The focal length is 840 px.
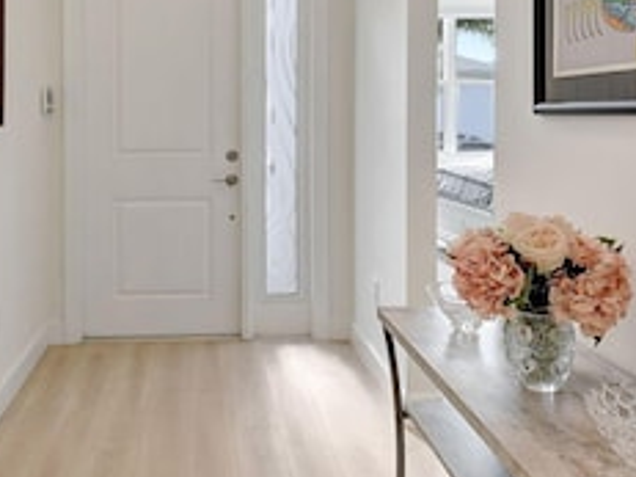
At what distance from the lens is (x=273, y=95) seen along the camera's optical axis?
4.37 meters

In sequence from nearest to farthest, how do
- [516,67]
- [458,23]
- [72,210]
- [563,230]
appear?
[563,230] → [516,67] → [72,210] → [458,23]

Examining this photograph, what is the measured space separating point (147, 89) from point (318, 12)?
0.97 meters

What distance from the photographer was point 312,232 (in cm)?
442

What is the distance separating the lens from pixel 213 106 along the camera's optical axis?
4.31 metres

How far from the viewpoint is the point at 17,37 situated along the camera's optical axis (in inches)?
134

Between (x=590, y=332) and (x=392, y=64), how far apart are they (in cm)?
219

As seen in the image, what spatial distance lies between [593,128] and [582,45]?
0.17 metres

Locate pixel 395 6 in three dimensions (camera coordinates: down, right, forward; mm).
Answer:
(-957, 310, 3403)

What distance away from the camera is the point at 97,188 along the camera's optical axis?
4.29m

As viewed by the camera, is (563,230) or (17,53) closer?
(563,230)

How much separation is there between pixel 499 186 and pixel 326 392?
5.45 feet

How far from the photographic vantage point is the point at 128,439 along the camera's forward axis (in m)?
3.10

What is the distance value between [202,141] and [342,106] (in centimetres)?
76

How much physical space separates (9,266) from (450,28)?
254 inches

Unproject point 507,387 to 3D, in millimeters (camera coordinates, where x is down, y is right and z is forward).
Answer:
(251, 324, 1557)

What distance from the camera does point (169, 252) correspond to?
14.4ft

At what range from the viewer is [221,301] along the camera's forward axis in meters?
4.48

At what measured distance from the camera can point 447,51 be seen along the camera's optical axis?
8.71 meters

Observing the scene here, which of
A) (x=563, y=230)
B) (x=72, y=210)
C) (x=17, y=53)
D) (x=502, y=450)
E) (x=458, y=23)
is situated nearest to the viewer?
(x=502, y=450)

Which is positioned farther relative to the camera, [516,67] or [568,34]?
[516,67]

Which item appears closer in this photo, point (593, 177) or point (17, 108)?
point (593, 177)

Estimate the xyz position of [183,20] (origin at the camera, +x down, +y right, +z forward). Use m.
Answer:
(-1.14, -0.71, 4.23)
